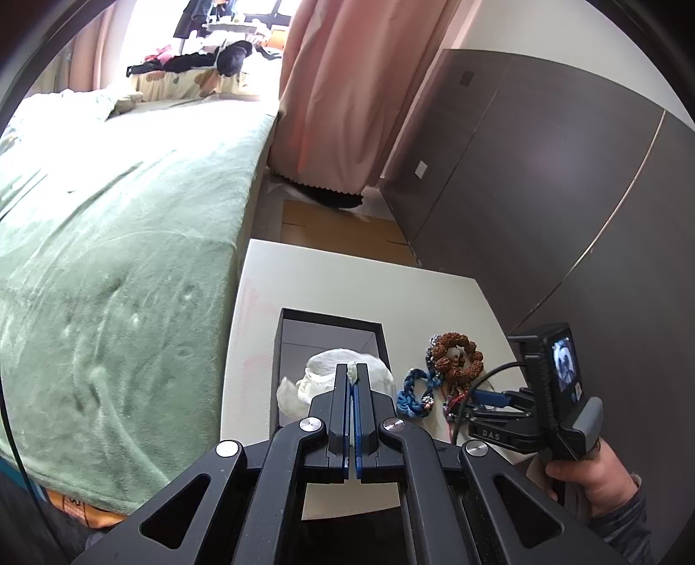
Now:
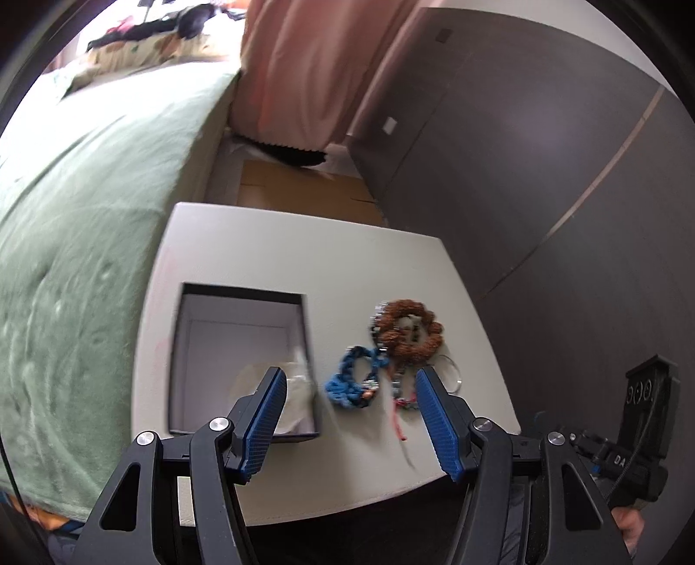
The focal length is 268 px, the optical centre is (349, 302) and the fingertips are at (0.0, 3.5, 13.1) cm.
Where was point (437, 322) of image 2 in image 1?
[478, 351]
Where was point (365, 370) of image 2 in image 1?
[423, 389]
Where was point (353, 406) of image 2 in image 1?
[415, 416]
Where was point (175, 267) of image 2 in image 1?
[256, 296]
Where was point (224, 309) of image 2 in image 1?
[311, 333]
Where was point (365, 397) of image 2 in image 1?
[426, 409]
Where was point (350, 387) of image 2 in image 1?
[413, 400]
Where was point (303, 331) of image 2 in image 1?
[380, 354]
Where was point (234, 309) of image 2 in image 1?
[320, 334]
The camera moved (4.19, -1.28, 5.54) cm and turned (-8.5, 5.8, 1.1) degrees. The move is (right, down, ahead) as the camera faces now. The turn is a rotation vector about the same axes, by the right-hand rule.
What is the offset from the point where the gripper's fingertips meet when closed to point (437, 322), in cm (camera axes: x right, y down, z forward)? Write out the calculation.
Same point in image 1: (478, 351)
Lens distortion: too large to triangulate
Estimated depth ≈ 32.8 cm
Right of the camera ≈ 11.1 cm
Down from the camera ≈ 2.6 cm
From the fingertips = (right, down, depth) - fingertips = (11.1, 2.6, 32.8) - (0.0, 3.5, 13.1) = (11.1, -0.9, 19.7) cm
Is that point where the fingertips would close? no
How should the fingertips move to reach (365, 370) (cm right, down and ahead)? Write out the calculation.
Same point in image 1: (423, 389)
Lens distortion: too large to triangulate
Estimated depth ≈ 26.9 cm
Right of the camera ≈ 1.7 cm
Down from the camera ≈ 7.0 cm
From the fingertips = (right, down, depth) - fingertips = (1.7, 7.0, 26.9) - (0.0, 3.5, 13.1) = (1.7, 3.5, 13.8) cm
Is that point where the fingertips would close? no
